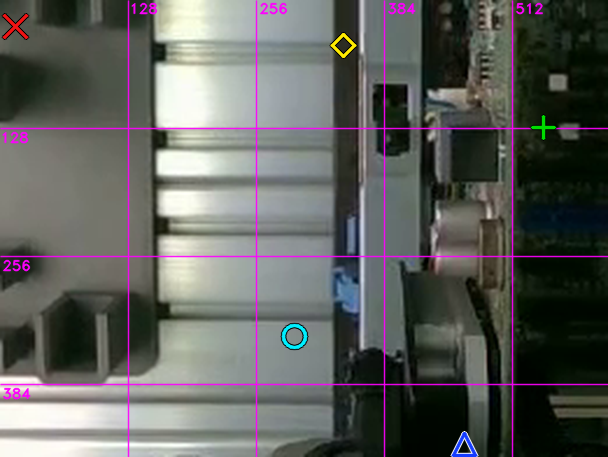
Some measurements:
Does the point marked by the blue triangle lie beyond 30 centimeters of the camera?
no
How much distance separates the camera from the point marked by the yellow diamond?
roughly 39.5 centimeters
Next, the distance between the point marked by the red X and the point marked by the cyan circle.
roughly 19.0 centimeters
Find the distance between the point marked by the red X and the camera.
roughly 42.2 centimeters
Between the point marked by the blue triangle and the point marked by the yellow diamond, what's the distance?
roughly 28.6 centimeters
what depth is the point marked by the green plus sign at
roughly 39.0 centimeters
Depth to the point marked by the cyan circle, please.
roughly 43.6 centimeters
